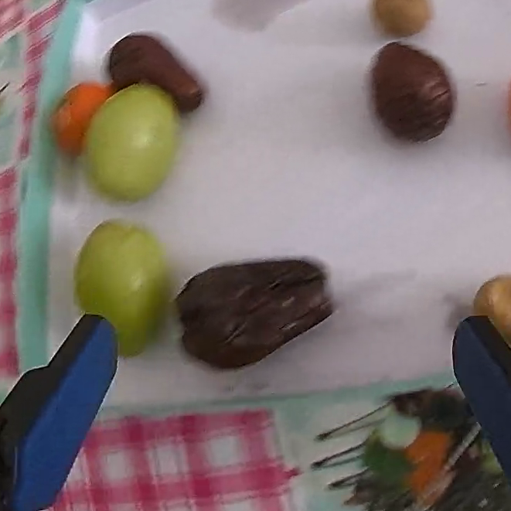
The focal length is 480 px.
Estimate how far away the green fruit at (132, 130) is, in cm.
19.9
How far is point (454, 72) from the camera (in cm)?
18.8
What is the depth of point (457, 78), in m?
0.186
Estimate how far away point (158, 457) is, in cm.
16.4
